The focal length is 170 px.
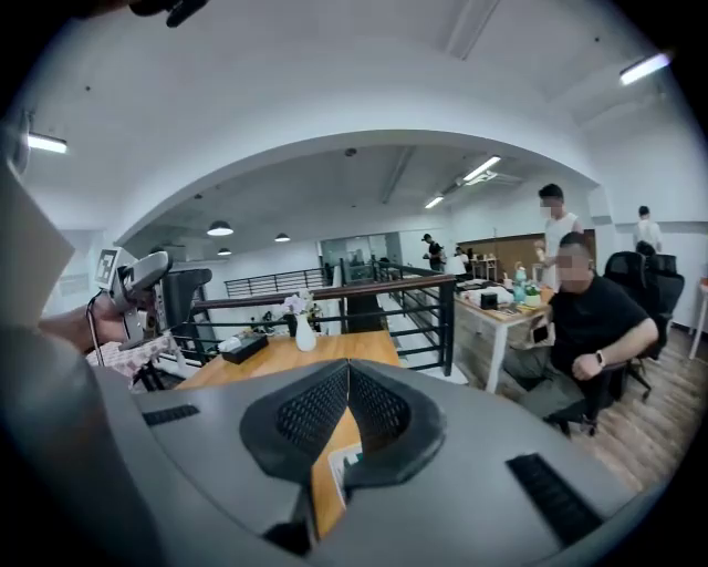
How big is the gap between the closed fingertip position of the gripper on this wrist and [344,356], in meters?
0.724

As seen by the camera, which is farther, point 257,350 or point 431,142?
point 431,142

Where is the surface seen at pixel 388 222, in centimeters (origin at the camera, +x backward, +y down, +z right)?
(-598.5, -213.4, 145.9)

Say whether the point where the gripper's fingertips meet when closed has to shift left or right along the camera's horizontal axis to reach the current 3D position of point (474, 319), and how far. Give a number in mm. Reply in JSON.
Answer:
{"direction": "right", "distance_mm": 2127}

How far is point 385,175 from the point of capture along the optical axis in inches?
167.71

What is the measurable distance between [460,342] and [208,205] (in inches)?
268.43

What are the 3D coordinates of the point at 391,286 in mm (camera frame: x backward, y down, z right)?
(-1192, 53, 300)

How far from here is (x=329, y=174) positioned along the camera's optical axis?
395.5 cm

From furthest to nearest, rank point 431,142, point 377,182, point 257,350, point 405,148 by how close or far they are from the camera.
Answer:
point 377,182, point 405,148, point 431,142, point 257,350

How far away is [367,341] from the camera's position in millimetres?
876

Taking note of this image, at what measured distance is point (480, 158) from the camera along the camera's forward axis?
9.629 feet

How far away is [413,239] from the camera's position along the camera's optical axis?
19.784 ft

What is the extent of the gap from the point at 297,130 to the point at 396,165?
3625mm

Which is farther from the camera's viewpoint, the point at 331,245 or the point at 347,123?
the point at 331,245

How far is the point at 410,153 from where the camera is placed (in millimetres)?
2994

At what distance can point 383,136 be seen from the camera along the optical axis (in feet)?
3.537

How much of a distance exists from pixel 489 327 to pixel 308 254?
19.785ft

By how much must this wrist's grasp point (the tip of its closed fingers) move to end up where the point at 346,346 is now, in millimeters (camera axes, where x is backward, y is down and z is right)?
(-745, 303, -9)

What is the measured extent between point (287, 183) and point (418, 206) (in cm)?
472.6

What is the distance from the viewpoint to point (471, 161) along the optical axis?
3.152 m

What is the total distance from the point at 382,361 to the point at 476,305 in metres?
0.982

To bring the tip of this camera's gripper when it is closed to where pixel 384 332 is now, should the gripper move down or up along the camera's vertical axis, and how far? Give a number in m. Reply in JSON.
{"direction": "down", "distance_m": 0.266}

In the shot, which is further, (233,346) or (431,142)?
(431,142)

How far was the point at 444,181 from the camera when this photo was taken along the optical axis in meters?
4.383

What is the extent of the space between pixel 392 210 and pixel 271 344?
617.4cm

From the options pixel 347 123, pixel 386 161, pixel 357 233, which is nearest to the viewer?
pixel 347 123

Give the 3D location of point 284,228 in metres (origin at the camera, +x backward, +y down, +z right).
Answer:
(-6.092, -1.950, -2.514)
